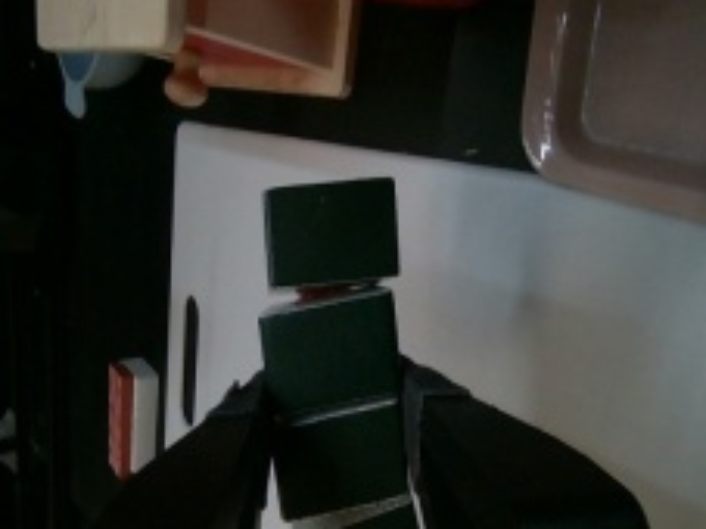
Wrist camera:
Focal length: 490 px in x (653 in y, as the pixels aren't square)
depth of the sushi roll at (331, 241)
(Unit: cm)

13.0 cm

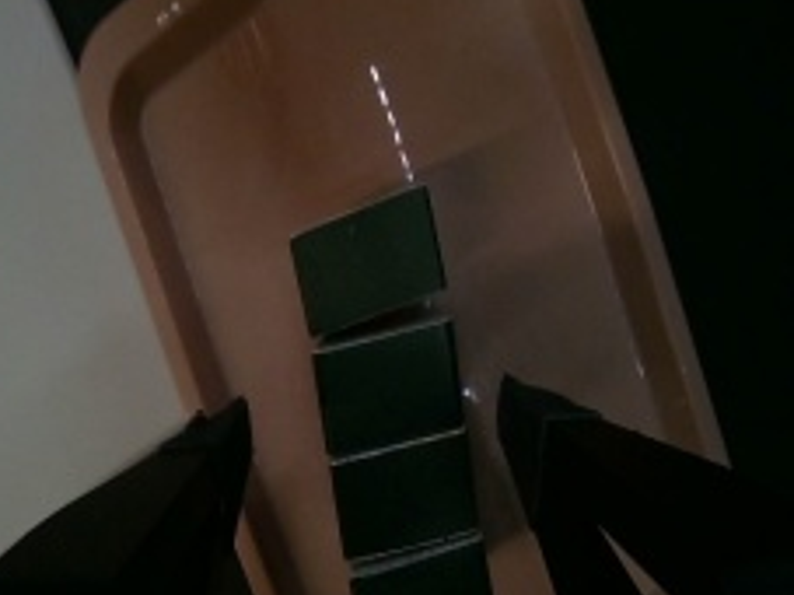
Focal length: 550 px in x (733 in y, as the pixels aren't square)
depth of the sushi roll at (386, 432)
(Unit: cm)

14.8 cm

